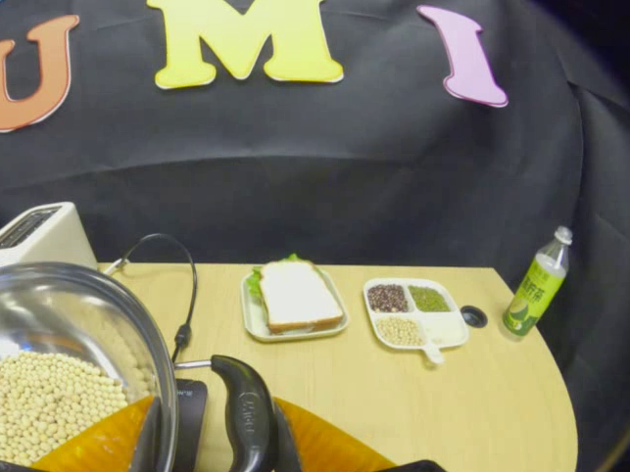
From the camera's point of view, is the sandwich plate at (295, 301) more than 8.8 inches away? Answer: yes
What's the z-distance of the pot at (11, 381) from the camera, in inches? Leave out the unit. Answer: 4.9
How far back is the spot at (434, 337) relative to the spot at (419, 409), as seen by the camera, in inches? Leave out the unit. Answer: 3.9
